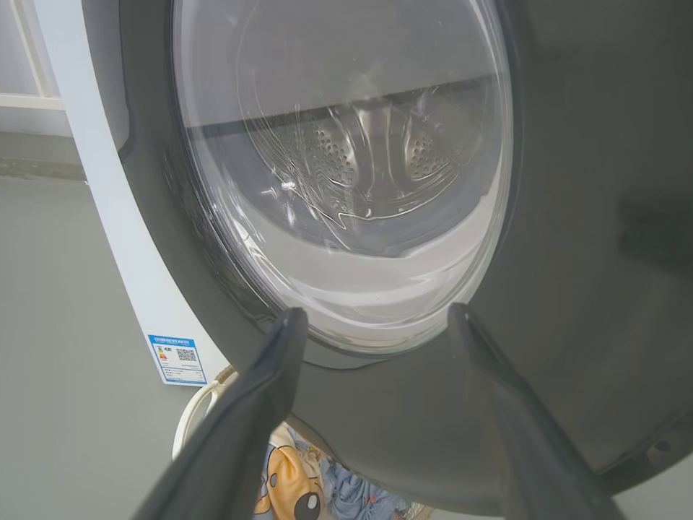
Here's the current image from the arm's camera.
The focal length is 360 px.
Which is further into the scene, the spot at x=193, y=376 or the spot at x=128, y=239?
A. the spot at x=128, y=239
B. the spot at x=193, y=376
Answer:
B.
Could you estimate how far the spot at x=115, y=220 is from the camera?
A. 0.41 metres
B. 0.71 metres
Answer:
A.
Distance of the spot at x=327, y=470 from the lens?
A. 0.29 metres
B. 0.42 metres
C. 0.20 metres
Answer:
B.
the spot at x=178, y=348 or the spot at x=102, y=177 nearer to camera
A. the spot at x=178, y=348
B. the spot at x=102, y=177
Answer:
B.
